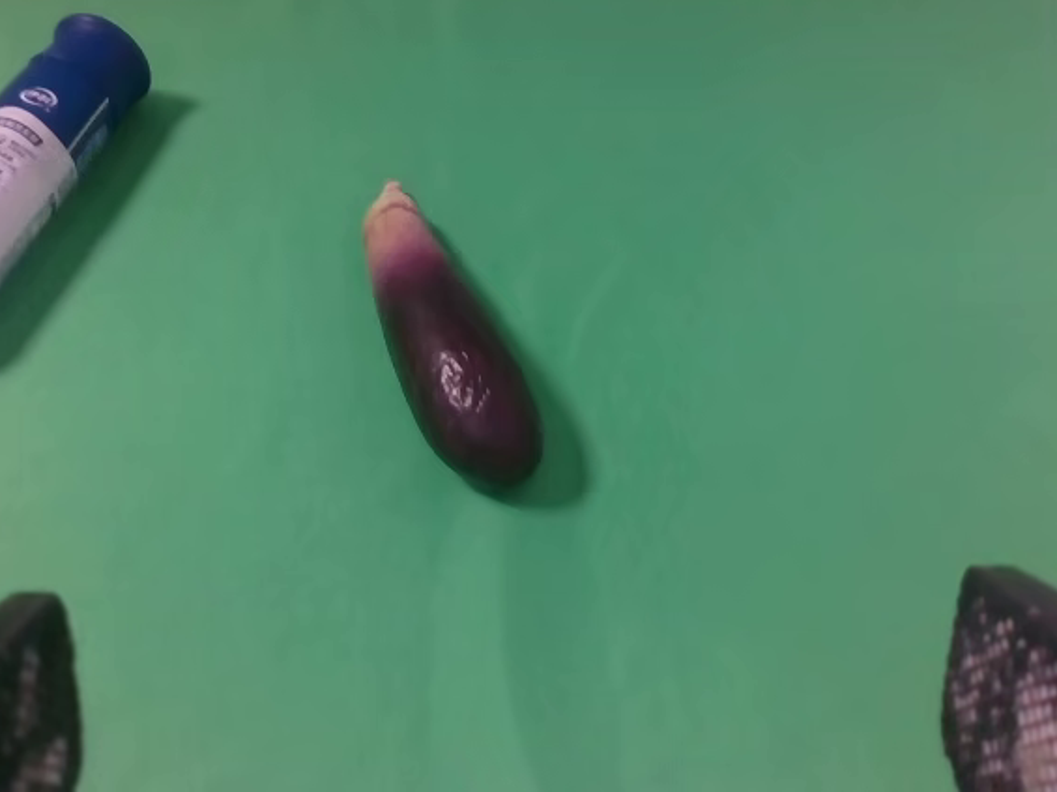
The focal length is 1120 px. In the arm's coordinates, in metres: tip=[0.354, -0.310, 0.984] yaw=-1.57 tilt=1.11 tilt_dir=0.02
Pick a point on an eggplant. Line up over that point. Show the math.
Eggplant: pixel (453, 351)
Where the gripper would land: below the image
Offset right in the image: about -0.013 m
Offset up in the image: about 0.207 m
Image right, in the arm's axes = (cos(yaw), sin(yaw)) = (cos(-1.57), sin(-1.57)) = (0.001, -1.000)
Image up, in the arm's axes = (-sin(yaw), cos(yaw)) = (1.000, 0.001)
Move = offset right * image right + offset up * image up = -0.013 * (0.001, -1.000) + 0.207 * (1.000, 0.001) = (0.207, 0.013) m
Goal = tip + move = (0.354, -0.310) + (0.207, 0.013) = (0.561, -0.297) m
Distance to move = sqrt(0.207^2 + 0.013^2) = 0.207 m
Lined up to begin with (within 0.02 m)? 0.207 >= 0.02, so no
